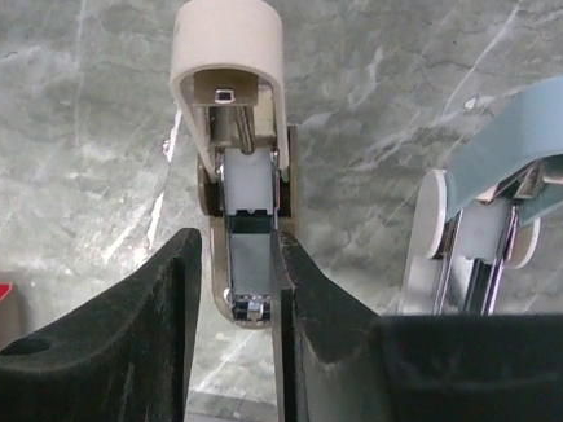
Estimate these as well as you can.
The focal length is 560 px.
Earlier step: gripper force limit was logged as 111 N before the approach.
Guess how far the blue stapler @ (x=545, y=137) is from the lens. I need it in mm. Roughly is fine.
106mm
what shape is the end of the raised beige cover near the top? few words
rounded arch
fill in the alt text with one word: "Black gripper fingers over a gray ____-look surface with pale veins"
marble
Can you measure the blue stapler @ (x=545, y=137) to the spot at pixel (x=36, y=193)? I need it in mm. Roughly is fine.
150mm
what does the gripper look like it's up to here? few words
handling an open stapler
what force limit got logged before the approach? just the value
111 N
